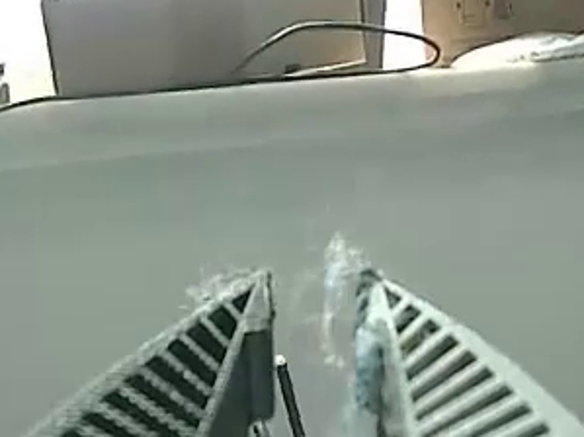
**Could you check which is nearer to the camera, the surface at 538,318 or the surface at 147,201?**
the surface at 147,201

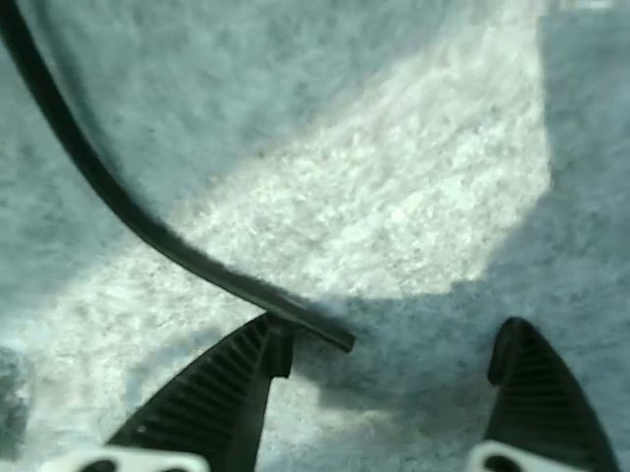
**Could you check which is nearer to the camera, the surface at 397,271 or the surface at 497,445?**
the surface at 497,445

